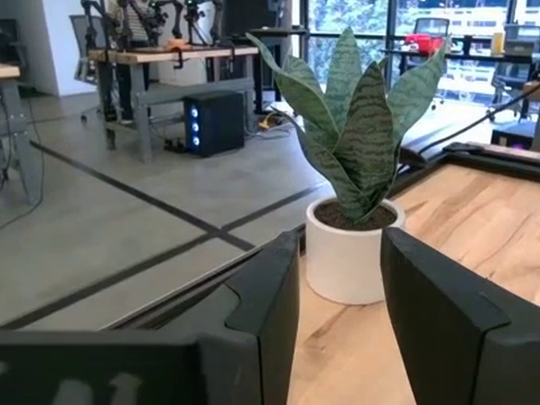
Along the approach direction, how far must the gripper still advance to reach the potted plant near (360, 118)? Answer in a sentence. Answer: Only counting the approach direction, the potted plant near (360, 118) is forward of the fingertip plane by 8.7 in.
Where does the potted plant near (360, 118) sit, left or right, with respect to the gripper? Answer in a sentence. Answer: With respect to the fingers, the potted plant near (360, 118) is located on the right.
